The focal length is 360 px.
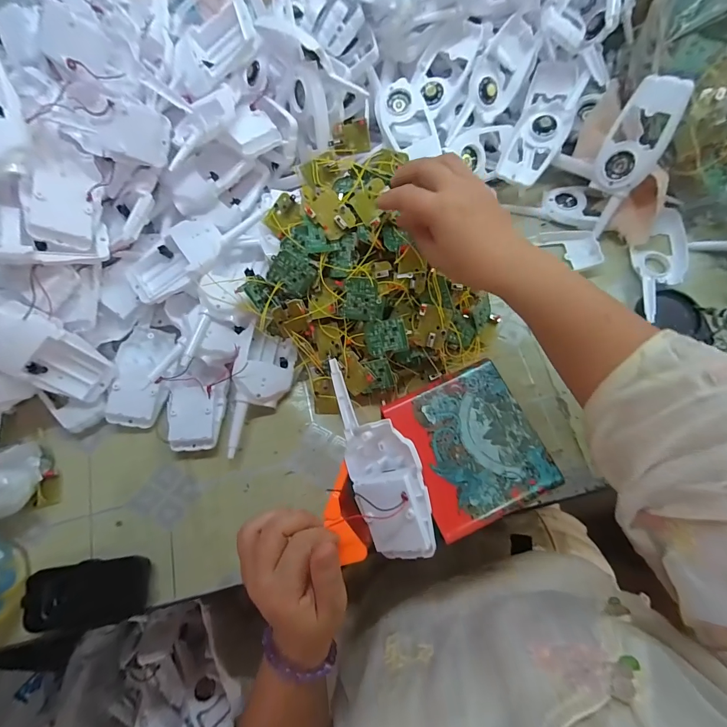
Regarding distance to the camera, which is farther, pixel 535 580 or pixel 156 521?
pixel 156 521

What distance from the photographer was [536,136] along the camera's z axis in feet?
1.467

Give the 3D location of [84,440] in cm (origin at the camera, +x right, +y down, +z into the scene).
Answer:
(-31.6, 8.7, 41.3)

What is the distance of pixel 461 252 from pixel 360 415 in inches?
7.85

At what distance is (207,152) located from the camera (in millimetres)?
421

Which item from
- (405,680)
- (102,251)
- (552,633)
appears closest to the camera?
(552,633)

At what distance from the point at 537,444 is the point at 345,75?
422 millimetres

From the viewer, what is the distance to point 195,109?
0.375 metres

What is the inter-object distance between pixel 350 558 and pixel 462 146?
450 mm

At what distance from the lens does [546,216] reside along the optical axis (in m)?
0.465

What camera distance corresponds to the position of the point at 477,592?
1.123 feet

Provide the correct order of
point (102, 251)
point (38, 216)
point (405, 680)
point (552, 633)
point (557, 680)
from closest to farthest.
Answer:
point (557, 680) → point (552, 633) → point (405, 680) → point (38, 216) → point (102, 251)

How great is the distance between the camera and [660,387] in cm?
24.3

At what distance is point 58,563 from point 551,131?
732 mm

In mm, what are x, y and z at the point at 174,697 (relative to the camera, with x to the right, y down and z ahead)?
(-293, 518, 564)

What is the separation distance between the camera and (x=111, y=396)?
1.296 ft

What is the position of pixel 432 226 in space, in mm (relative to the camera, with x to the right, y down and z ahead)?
(54, -108, 286)

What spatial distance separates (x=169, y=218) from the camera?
434mm

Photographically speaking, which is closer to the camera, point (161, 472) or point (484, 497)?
point (484, 497)

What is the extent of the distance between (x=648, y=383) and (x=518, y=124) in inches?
14.65

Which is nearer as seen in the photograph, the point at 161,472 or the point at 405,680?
the point at 405,680

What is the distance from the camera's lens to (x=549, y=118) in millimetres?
440

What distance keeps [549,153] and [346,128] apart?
0.817 ft
